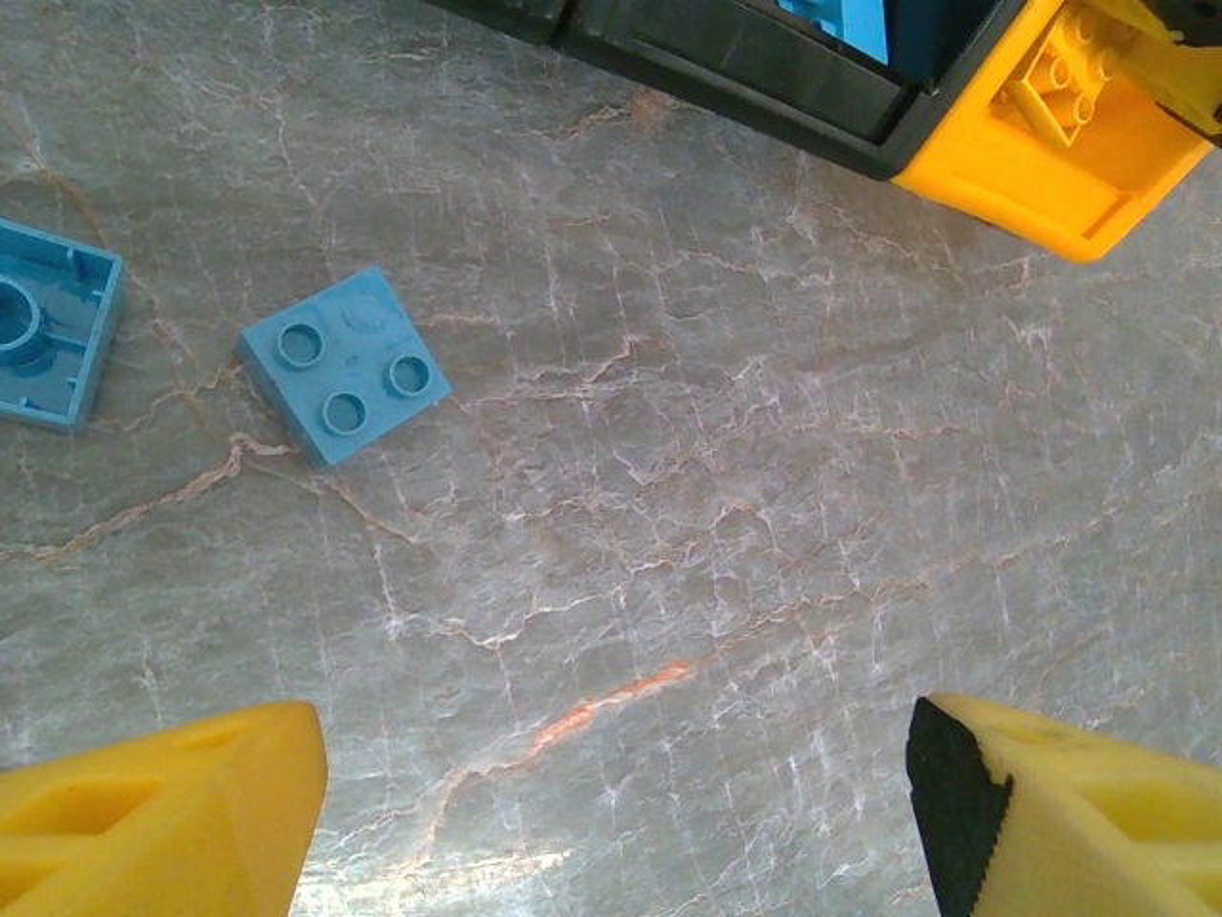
Is the small blue brick at 340,362's width bigger than 10 millimetres?
Answer:
yes
Any idea how far the small blue brick at 340,362 is from the blue lego at 867,29 (mm)?
Answer:
186 millimetres
Tell me how far into the scene the blue lego at 867,29 sits, measured from the camera. In mm, please.
Answer:
224 millimetres
